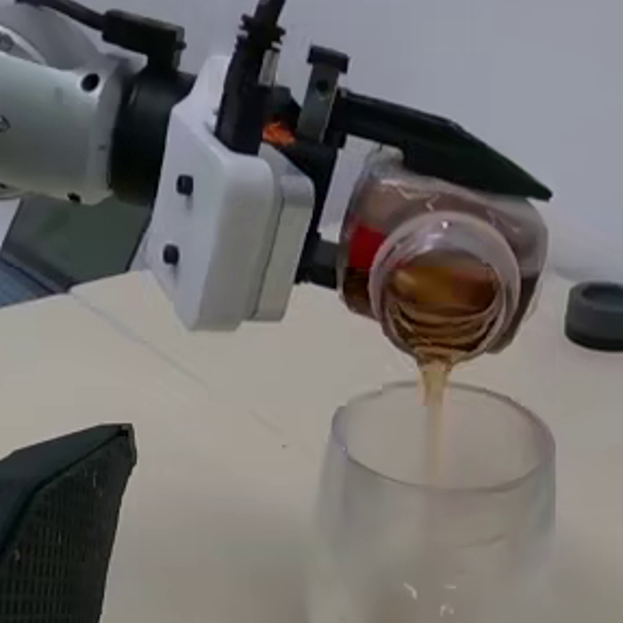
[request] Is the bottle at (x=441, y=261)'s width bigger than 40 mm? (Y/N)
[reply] Y
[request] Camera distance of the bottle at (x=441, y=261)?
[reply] It's 22.1 cm away.
